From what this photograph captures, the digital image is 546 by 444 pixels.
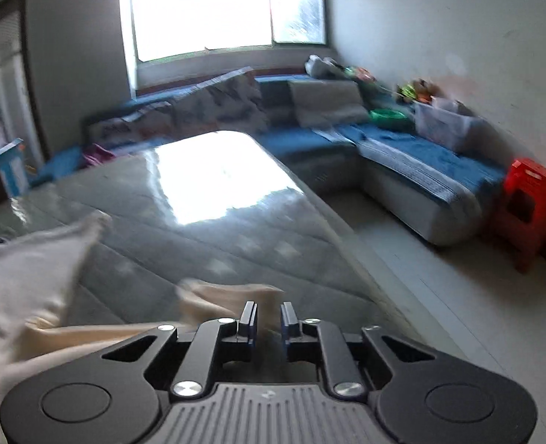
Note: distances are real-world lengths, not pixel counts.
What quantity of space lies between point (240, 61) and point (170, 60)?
0.684 m

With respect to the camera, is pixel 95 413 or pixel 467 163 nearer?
pixel 95 413

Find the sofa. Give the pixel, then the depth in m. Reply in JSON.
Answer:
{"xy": [415, 159], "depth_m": 1.292}

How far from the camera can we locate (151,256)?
0.265 m

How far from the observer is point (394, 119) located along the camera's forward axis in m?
1.708

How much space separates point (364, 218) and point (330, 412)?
1556mm

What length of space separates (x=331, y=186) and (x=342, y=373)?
1656mm

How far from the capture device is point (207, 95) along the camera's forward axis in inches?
67.45

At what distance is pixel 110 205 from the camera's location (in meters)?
0.376

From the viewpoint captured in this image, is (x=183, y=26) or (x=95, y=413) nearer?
(x=95, y=413)

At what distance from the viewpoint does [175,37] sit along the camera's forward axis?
7.049 ft

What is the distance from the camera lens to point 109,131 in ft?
5.078

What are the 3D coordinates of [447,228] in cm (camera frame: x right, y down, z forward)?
(84.3, 1.7, 113.0)

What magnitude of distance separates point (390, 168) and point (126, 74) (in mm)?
1900

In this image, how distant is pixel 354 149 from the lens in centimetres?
157.9

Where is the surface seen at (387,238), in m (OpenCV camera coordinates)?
(0.600, 0.077, 1.349)

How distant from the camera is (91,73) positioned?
147.2 cm

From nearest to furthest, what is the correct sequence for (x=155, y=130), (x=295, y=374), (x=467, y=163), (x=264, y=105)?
(x=295, y=374)
(x=467, y=163)
(x=155, y=130)
(x=264, y=105)
